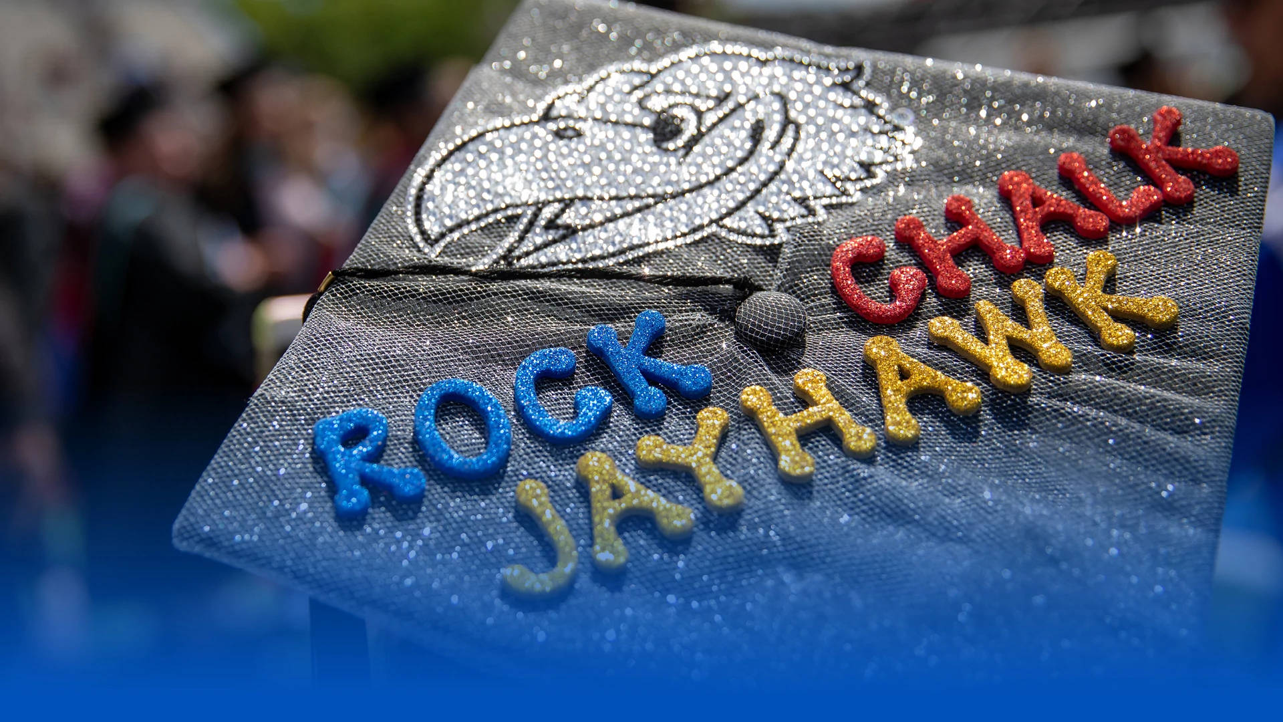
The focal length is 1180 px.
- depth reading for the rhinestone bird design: 34.4 cm
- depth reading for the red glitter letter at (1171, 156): 33.0 cm
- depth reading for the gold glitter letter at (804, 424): 29.4 cm
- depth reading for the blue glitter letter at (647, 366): 30.4 cm
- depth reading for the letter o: 29.0 cm
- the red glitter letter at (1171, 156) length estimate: 3.6 cm
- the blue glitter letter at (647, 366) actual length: 3.3 cm
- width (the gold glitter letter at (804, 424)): 2.8 cm
